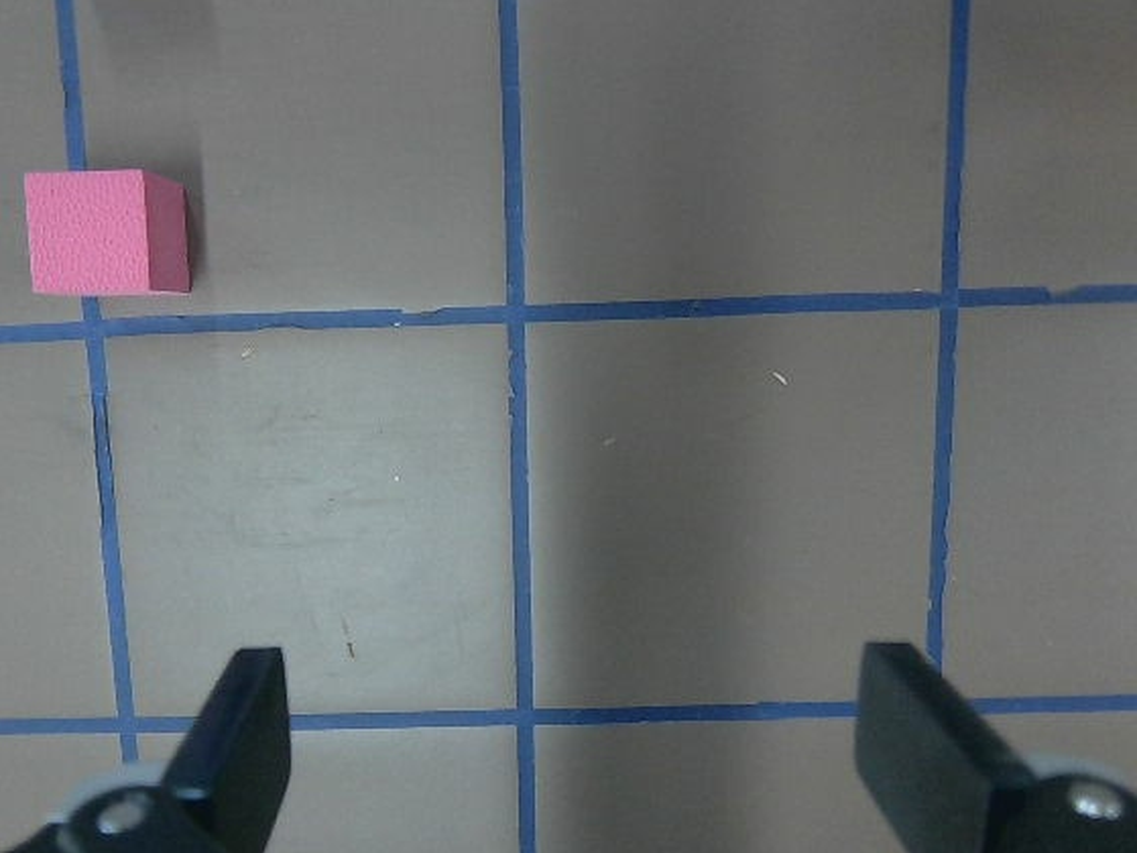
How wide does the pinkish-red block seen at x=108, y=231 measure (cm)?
7.7
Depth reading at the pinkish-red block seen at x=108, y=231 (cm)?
46.9
